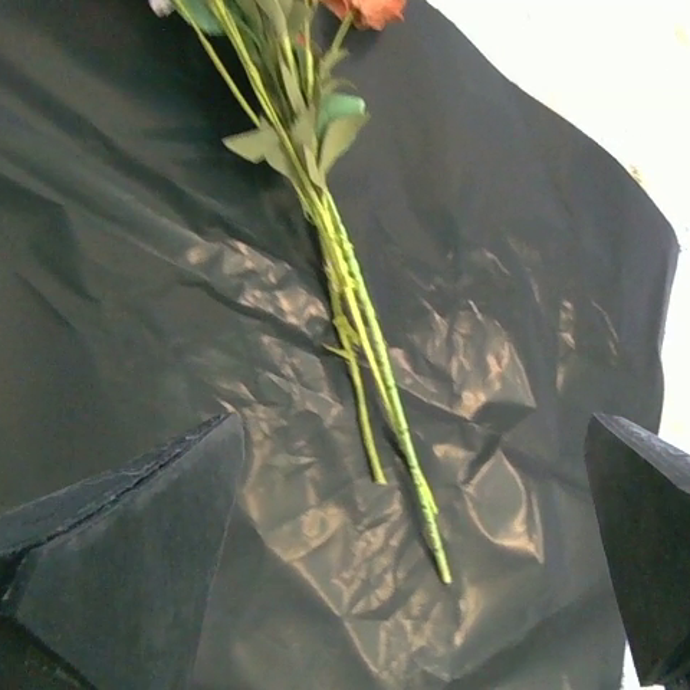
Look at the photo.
**Question:** To get my fingers lined up with the black paper near (68,291), which way and how far do I move sideways? (Unit: centimetres)
**Answer:** Left: 15.5cm

**Question:** Would the gripper still be short of the black paper near (68,291) after advancing 5.6cm in the direction it points?
**Answer:** Yes

